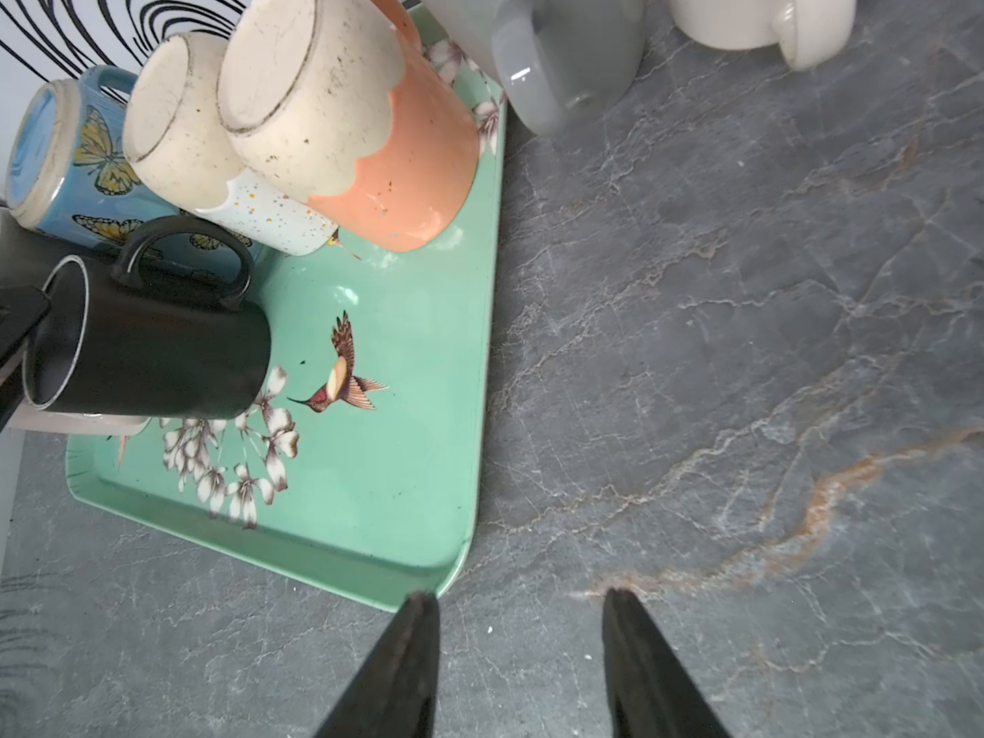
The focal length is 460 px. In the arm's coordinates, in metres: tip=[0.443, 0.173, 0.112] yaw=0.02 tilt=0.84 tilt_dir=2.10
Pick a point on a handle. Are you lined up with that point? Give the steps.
Handle: pixel (176, 224)
Spot straight below the gripper: (644, 550)
Gap right in the picture ≈ -0.235 m
Gap up in the picture ≈ 0.153 m
Picture right, in the arm's axes = (cos(yaw), sin(yaw)) = (cos(0.02), sin(0.02)) = (1.000, 0.020)
Picture up, in the arm's axes = (-sin(yaw), cos(yaw)) = (-0.020, 1.000)
Move = gap right × picture right + gap up × picture up = -0.235 × (1.000, 0.020) + 0.153 × (-0.020, 1.000) = (-0.238, 0.148) m
New position = tip + move = (0.443, 0.173) + (-0.238, 0.148) = (0.205, 0.321) m
Distance to move = √((-0.238)² + 0.148²) = 0.280 m
Lined up (within 0.02 m)? 0.280 ≥ 0.02, so no
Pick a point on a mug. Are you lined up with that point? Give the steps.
Mug: pixel (349, 124)
Spot straight below the gripper: (644, 550)
Gap right in the picture ≈ -0.087 m
Gap up in the picture ≈ 0.153 m
Picture right, in the arm's axes = (cos(yaw), sin(yaw)) = (cos(0.02), sin(0.02)) = (1.000, 0.020)
Picture up, in the arm's axes = (-sin(yaw), cos(yaw)) = (-0.020, 1.000)
Move = gap right × picture right + gap up × picture up = -0.087 × (1.000, 0.020) + 0.153 × (-0.020, 1.000) = (-0.090, 0.151) m
New position = tip + move = (0.443, 0.173) + (-0.090, 0.151) = (0.353, 0.324) m
Distance to move = √((-0.090)² + 0.151²) = 0.176 m
Lined up (within 0.02 m)? 0.176 ≥ 0.02, so no
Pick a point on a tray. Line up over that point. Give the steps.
Tray: pixel (367, 526)
Spot straight below the gripper: (644, 550)
Gap right in the picture ≈ -0.148 m
Gap up in the picture ≈ 0.001 m
Picture right, in the arm's axes = (cos(yaw), sin(yaw)) = (cos(0.02), sin(0.02)) = (1.000, 0.020)
Picture up, in the arm's axes = (-sin(yaw), cos(yaw)) = (-0.020, 1.000)
Move = gap right × picture right + gap up × picture up = -0.148 × (1.000, 0.020) + 0.001 × (-0.020, 1.000) = (-0.148, -0.002) m
New position = tip + move = (0.443, 0.173) + (-0.148, -0.002) = (0.295, 0.171) m
Distance to move = √((-0.148)² + (-0.002)²) = 0.148 m
Already lined up (within 0.02 m)? 0.148 ≥ 0.02, so no
